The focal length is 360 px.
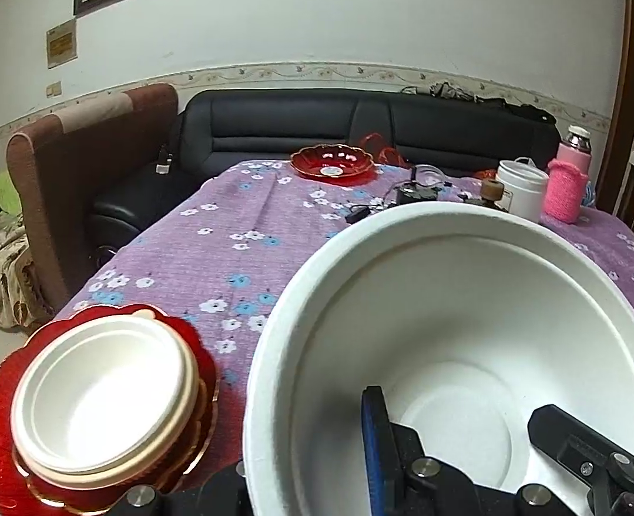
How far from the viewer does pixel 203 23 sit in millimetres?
1544

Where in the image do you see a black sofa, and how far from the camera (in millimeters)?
(342, 124), 1481 millimeters

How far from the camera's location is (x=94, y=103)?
3.870 ft

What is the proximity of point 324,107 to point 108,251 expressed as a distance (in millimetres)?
1073

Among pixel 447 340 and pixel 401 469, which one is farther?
pixel 447 340

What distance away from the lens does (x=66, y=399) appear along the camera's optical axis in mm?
206

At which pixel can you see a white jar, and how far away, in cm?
(520, 188), 45.7 cm

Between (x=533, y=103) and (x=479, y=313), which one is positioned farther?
(x=533, y=103)

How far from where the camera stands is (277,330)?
3.29 inches

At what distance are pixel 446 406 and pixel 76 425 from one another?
24.7 cm

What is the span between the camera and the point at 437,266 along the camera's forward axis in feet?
0.41

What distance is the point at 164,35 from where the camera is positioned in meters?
1.58

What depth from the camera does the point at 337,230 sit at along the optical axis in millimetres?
497

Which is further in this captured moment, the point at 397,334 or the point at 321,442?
the point at 397,334

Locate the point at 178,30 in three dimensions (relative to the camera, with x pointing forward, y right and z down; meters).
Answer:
(1.568, -0.752, -1.245)

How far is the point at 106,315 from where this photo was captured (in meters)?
0.26

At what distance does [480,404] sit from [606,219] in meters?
0.76

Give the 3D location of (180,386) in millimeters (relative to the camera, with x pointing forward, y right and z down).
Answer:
(193, -82, 73)

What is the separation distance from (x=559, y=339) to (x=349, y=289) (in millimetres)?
97

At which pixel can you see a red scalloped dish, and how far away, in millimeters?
[333,161], 749 millimeters

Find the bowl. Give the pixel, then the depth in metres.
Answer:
[465,341], 0.139 metres
